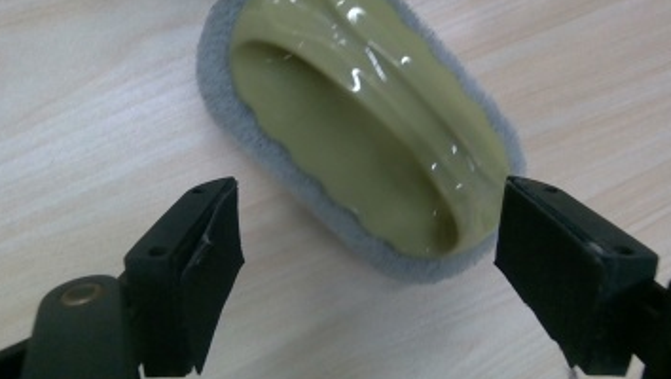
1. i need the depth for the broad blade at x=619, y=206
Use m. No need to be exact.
No broad blade in view, so I can't say.
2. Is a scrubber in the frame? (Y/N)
Y.
